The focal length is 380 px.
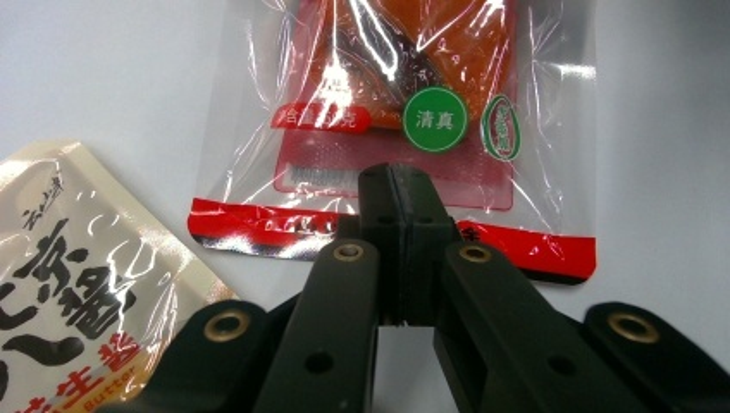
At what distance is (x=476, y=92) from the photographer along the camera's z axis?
4.67 inches

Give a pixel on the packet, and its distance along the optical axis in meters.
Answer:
(388, 95), 0.115 meters

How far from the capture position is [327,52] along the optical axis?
4.84 inches

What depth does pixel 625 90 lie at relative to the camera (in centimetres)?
13.0

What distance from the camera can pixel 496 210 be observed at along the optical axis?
0.113 m

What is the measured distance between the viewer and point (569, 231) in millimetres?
111

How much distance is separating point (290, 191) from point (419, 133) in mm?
43

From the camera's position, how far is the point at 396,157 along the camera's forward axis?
4.17 inches

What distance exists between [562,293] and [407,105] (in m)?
0.069

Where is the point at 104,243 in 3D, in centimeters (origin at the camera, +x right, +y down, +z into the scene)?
(-7.2, 1.0, 10.2)

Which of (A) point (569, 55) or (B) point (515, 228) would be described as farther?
(A) point (569, 55)

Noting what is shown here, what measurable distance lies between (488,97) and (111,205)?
11.9 cm

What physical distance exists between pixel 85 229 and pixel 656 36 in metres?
0.203

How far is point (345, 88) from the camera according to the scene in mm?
119

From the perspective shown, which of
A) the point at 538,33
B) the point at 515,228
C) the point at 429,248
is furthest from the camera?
the point at 538,33

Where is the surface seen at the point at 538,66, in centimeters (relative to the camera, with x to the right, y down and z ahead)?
(6.1, -5.0, 13.1)

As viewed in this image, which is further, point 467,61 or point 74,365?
point 467,61

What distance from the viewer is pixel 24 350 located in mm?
90
